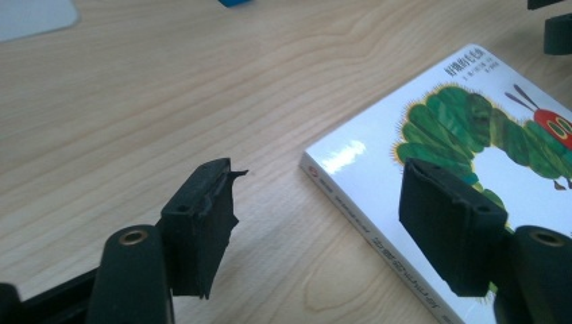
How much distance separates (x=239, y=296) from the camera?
12.7 cm

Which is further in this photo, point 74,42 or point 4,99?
point 74,42

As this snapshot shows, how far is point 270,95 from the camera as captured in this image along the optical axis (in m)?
0.184

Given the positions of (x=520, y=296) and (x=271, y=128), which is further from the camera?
(x=271, y=128)

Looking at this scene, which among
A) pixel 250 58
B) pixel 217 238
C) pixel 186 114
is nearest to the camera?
pixel 217 238

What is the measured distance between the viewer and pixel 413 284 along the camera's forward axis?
0.136 meters

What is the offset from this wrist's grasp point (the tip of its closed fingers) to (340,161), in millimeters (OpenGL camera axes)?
(18, 8, -36)

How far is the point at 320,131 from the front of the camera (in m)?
0.177

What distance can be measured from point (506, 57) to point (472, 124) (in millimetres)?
120

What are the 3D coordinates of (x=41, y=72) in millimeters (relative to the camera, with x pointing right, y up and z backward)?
(-140, 51, -165)

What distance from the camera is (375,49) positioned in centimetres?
22.2

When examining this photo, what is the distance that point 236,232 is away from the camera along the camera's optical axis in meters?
0.141

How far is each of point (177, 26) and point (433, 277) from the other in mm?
213

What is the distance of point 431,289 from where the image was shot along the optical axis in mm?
129

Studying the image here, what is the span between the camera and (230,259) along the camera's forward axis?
0.134 meters

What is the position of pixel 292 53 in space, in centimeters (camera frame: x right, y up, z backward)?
(0.4, 7.6, -20.5)

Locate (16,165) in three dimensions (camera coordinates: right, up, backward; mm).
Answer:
(-129, -2, -139)

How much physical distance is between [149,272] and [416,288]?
0.124 meters

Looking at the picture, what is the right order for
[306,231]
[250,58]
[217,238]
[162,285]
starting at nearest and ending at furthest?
[162,285], [217,238], [306,231], [250,58]

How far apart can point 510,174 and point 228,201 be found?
162 millimetres

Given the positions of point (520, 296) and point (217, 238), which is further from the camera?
point (217, 238)

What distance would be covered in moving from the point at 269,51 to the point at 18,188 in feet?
0.517

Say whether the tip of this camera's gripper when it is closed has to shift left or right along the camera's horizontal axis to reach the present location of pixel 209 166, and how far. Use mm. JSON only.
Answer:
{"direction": "left", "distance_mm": 33}

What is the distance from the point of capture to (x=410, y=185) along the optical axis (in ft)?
0.304

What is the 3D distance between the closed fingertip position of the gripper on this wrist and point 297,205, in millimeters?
42

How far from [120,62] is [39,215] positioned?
9.7 centimetres

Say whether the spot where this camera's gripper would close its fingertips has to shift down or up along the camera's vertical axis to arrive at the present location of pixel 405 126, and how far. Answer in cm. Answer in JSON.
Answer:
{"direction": "up", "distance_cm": 2.8}
